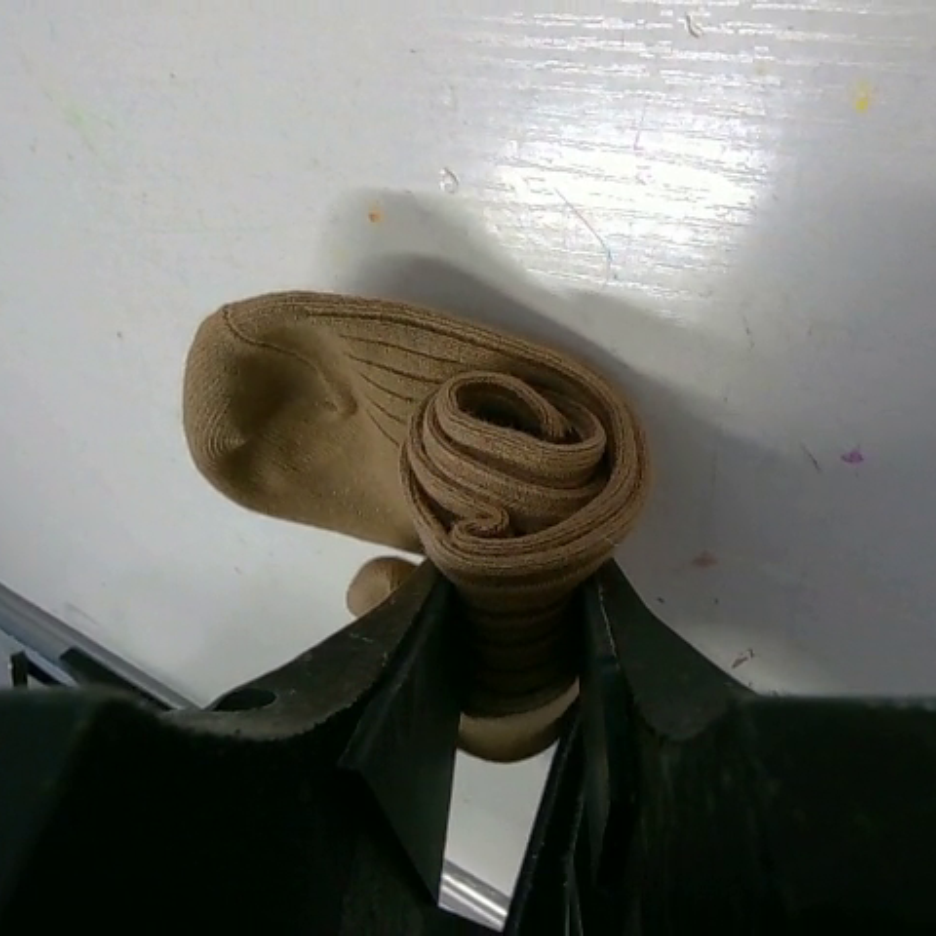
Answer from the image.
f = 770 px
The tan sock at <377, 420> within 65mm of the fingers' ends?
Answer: Yes
